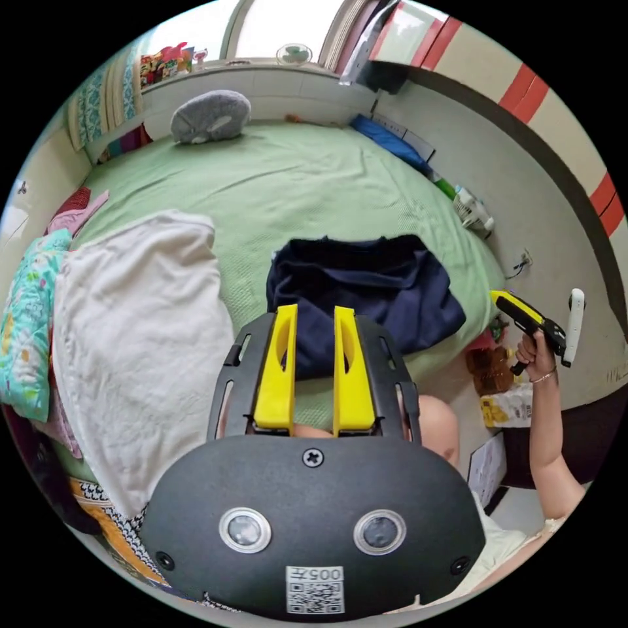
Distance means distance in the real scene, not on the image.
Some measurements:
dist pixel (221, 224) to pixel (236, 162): 414 mm.
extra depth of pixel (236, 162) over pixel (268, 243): 128 mm.
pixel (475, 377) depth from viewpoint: 1016 mm.
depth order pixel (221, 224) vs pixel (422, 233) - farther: Pixel (422, 233).
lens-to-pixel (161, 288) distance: 196 mm.
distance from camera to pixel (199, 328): 213 mm.
